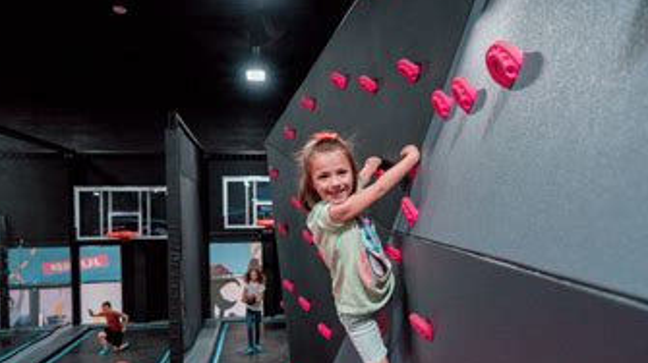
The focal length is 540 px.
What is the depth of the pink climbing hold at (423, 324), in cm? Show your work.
Edges: (411, 312), (433, 339)
True size ~ 6.3 cm
Size in pixels = sqrt((433 - 411)**2 + (339 - 312)**2) = 35 px
Distance = focal length * true size / size in pixels = 540 * 6.3 / 35 = 97.2 cm
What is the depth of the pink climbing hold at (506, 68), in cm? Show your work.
Edges: (504, 42), (504, 88)
True size ~ 6.3 cm
Size in pixels = 88 - 42 = 46 px
Distance = focal length * true size / size in pixels = 540 * 6.3 / 46 = 74.0 cm
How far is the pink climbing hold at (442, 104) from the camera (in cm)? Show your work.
Edges: (442, 90), (442, 119)
True size ~ 5.3 cm
Size in pixels = 119 - 90 = 29 px
Distance = focal length * true size / size in pixels = 540 * 5.3 / 29 = 98.7 cm
